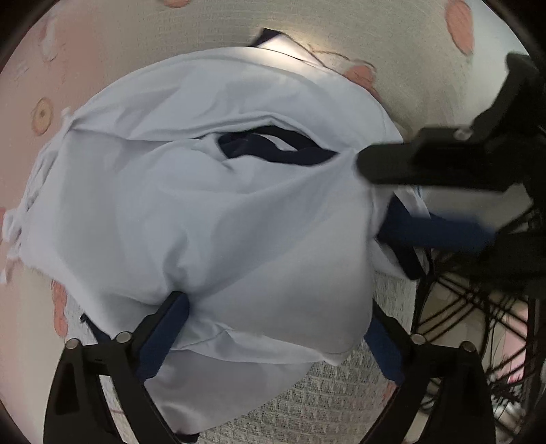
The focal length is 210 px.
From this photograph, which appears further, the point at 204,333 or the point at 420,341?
the point at 204,333

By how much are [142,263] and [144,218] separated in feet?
0.088

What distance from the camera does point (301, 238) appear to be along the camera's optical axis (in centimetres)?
9.2

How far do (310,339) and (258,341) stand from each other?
27 mm

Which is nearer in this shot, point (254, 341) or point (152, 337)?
point (152, 337)

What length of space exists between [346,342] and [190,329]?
79mm

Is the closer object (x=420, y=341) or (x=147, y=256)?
(x=420, y=341)

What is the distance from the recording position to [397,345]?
2.41 inches

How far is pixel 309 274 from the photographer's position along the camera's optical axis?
8.8 centimetres

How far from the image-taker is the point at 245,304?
96mm

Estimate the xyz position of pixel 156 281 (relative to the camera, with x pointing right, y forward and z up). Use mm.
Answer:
(-64, 102, -29)

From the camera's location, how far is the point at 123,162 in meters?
0.118

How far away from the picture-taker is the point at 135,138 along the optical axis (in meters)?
0.118

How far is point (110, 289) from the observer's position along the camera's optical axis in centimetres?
9.9

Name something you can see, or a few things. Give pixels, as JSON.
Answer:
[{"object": "pale blue-white shirt", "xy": [205, 212]}]

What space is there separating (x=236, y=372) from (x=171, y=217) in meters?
0.095

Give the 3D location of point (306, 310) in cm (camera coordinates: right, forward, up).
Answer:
(1.5, 8.7, -3.6)

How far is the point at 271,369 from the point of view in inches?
4.03
